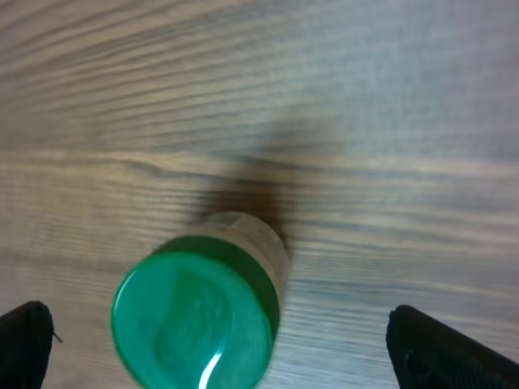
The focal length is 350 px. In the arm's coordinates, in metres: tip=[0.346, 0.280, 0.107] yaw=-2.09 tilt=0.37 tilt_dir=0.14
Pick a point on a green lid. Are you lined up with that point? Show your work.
Green lid: pixel (195, 325)
Going straight down, the gripper lands at: (245, 272)
Gap right in the image ~ -0.017 m
Gap up in the image ~ -0.019 m
Image right, in the arm's axes = (cos(yaw), sin(yaw)) = (cos(-2.09), sin(-2.09)) = (-0.496, -0.868)
Image up, in the arm's axes = (-sin(yaw), cos(yaw)) = (0.868, -0.496)
Move = gap right * image right + gap up * image up = -0.017 * (-0.496, -0.868) + (-0.019) * (0.868, -0.496) = (-0.008, 0.024) m
New position = tip + move = (0.346, 0.280) + (-0.008, 0.024) = (0.338, 0.304) m
Distance to move = sqrt((-0.008)**2 + 0.024**2) = 0.025 m
Lined up (within 0.02 m)? 0.025 >= 0.02, so no
